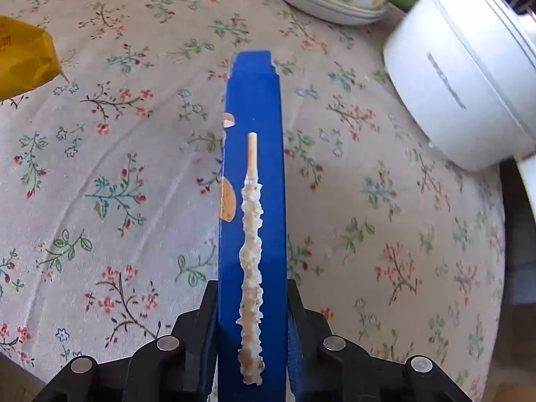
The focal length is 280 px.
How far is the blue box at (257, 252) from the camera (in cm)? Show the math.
Actual size ~ 2.3 cm
Edge pixels: (219, 252), (286, 252)
Size in pixels = 286 - 219 = 67 px
Distance = focal length * actual size / size in pixels = 280 * 2.3 / 67 = 9.6 cm
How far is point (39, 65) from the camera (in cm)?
8.9
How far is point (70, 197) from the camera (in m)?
0.15
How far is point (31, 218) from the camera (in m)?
0.14
